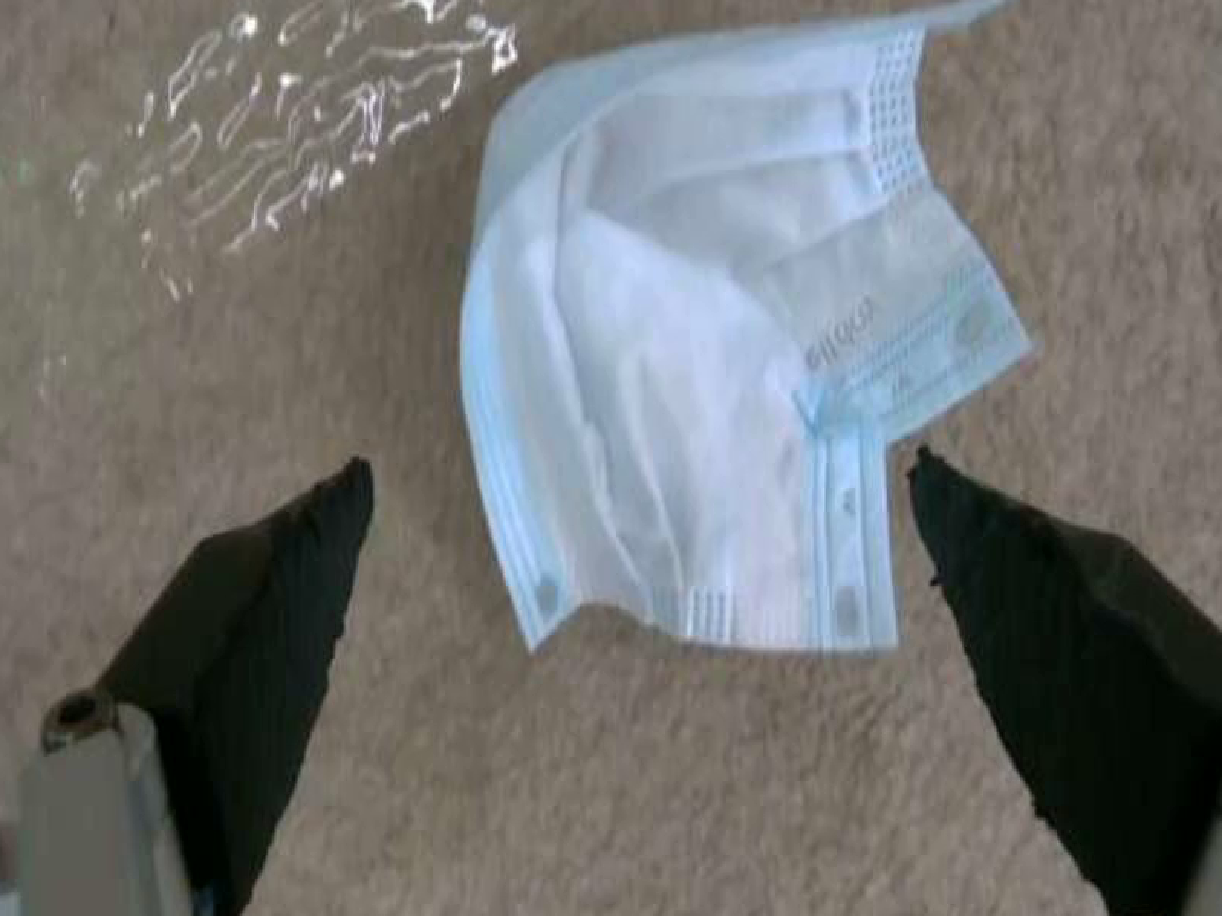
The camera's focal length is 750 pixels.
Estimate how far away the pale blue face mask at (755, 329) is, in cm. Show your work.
Physical size ≈ 10.9 cm
Edge pixels: (461, 345), (1017, 316)
Size in the image = √((1017 - 461)² + (345 - 316)²) = 557 px
Depth = focal length · physical size / size in the image = 750 · 10.9 / 557 = 14.7 cm
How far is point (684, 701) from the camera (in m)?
0.181
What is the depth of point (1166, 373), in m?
0.178
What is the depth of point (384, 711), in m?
0.178
